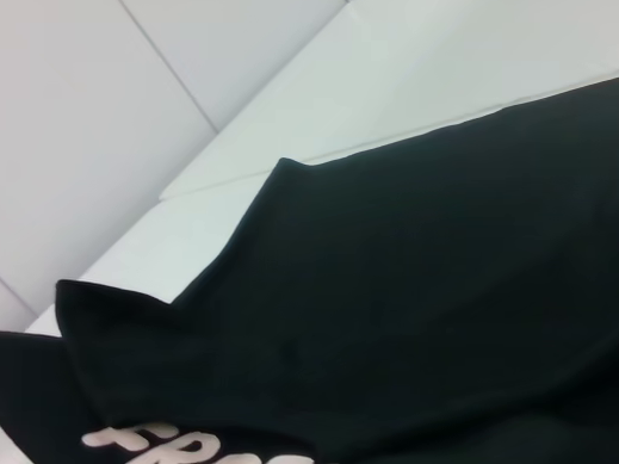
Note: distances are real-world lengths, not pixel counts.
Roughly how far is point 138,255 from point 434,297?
1.691 ft

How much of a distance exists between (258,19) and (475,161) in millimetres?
762

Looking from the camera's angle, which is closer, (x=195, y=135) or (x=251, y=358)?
(x=251, y=358)

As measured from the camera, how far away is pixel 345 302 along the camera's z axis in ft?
1.572

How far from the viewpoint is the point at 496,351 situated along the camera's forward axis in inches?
14.20

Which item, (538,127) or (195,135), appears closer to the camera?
(538,127)

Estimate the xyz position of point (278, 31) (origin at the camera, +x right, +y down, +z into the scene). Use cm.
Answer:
(-5.2, -33.9, 122.7)

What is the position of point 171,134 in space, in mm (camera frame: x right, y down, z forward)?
(-209, -148, 1096)

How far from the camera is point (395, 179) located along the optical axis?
0.583 metres

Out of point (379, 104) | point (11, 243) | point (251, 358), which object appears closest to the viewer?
point (251, 358)

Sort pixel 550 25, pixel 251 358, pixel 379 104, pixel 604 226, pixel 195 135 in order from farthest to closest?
pixel 195 135 → pixel 379 104 → pixel 550 25 → pixel 251 358 → pixel 604 226

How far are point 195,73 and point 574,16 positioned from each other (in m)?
0.628

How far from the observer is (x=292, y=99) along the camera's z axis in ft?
3.324

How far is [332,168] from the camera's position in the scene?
0.692m

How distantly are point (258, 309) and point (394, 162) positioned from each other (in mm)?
177

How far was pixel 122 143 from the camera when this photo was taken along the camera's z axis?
1.047 m

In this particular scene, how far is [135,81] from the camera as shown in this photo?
1.062 metres

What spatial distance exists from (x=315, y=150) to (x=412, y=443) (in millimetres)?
482

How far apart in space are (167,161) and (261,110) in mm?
162

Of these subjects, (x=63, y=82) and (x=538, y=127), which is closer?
(x=538, y=127)

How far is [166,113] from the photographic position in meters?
1.093

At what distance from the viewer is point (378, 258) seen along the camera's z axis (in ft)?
1.634

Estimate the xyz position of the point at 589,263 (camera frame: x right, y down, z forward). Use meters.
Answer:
(0.144, 0.016, 0.372)
